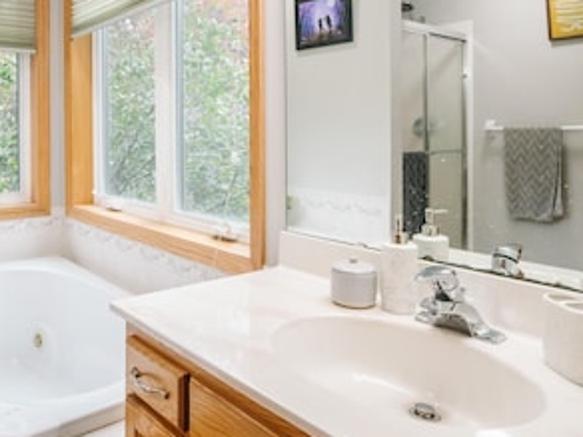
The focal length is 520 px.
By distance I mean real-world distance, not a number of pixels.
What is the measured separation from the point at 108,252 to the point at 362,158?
1366mm

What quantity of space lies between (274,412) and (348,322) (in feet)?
1.31

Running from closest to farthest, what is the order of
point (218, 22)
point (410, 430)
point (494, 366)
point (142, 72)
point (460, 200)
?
point (410, 430), point (494, 366), point (460, 200), point (218, 22), point (142, 72)

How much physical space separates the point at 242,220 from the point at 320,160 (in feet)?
1.76

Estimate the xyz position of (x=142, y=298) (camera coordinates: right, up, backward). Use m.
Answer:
(-0.35, -0.18, -1.20)

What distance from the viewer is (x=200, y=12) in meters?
1.92

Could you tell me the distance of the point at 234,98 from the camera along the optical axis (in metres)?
1.82

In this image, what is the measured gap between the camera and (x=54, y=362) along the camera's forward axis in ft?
7.32

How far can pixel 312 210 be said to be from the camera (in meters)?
1.47

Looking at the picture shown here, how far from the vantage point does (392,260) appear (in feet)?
4.01

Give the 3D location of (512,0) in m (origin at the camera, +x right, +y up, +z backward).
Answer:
(0.42, 0.44, -1.10)

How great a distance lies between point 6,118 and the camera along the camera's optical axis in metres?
2.41

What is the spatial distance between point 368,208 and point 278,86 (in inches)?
16.6

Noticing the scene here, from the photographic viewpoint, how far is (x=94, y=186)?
255cm

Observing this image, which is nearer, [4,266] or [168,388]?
[168,388]

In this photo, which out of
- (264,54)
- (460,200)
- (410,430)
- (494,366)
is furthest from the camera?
(264,54)

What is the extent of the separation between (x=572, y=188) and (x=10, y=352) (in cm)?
225

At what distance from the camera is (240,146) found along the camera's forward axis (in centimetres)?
184

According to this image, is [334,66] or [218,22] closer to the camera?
[334,66]

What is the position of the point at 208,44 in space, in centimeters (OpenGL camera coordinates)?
(-32, 67, -190)

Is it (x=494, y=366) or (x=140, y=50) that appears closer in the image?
(x=494, y=366)

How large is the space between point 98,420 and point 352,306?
68 centimetres

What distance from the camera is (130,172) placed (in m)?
2.37
